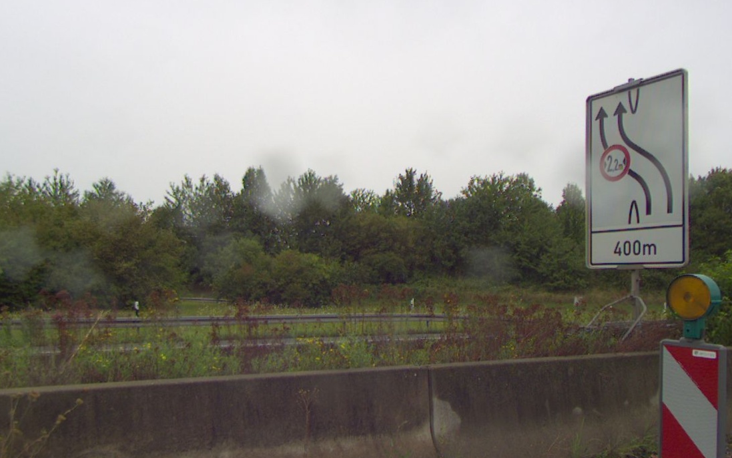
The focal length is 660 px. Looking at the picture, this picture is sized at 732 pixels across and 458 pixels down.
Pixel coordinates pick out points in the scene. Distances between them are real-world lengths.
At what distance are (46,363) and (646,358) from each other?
11.5 feet

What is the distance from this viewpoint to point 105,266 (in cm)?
3341

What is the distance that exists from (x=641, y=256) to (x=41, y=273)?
30130 mm

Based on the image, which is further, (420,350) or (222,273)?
(222,273)

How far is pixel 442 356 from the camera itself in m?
5.60

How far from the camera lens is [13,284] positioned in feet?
98.6

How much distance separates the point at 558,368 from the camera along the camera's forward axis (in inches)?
219

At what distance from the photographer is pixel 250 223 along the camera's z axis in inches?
2540

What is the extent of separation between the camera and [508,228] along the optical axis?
212 feet

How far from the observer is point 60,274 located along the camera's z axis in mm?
31595

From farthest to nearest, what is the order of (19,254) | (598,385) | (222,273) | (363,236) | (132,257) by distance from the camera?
1. (363,236)
2. (222,273)
3. (132,257)
4. (19,254)
5. (598,385)

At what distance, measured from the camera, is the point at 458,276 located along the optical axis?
200 ft

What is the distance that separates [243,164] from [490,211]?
25.2m

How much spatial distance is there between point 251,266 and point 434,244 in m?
25.8

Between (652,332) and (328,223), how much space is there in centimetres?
5868

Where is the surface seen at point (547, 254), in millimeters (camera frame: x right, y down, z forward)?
(16478, 2248, 62141)

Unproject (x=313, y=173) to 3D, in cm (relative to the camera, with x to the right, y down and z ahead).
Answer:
(-505, -506, 6311)

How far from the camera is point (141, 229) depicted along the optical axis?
34.6 meters

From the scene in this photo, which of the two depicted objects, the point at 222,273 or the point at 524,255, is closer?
the point at 222,273

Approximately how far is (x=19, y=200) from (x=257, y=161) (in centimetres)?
3278

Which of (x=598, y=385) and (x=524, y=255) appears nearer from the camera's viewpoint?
(x=598, y=385)

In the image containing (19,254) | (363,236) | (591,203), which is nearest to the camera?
(591,203)

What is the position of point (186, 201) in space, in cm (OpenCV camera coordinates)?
(-1841, -270, 6616)
